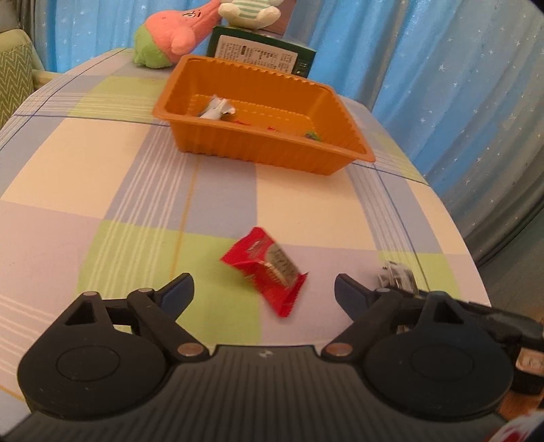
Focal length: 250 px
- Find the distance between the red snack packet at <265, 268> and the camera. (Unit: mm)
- 181 millimetres
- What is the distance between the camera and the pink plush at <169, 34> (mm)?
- 391 millimetres
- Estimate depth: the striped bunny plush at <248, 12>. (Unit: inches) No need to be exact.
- 14 inches
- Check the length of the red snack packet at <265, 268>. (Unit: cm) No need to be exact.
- 7 centimetres
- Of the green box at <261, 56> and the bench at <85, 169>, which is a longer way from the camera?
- The green box
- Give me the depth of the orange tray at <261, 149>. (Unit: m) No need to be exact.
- 0.29 metres
